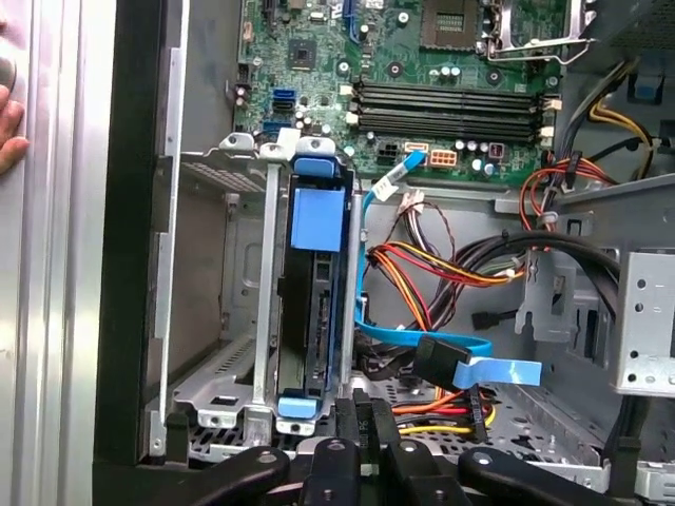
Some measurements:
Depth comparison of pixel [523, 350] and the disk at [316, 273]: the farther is pixel [523, 350].
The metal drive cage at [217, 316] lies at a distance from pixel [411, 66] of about 24 cm.
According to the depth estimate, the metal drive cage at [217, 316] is 32 cm from the camera.
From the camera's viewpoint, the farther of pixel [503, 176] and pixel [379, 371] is pixel [503, 176].
